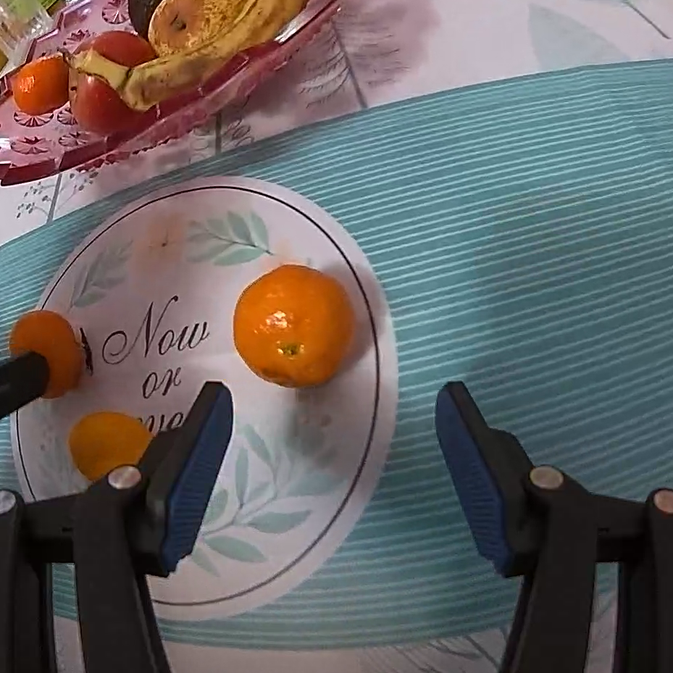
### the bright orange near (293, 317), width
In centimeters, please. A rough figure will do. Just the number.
4

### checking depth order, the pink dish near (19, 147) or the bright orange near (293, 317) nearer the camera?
bright orange

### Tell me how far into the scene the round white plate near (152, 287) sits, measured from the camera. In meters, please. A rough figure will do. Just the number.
0.20

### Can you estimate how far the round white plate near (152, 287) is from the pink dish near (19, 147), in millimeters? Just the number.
128

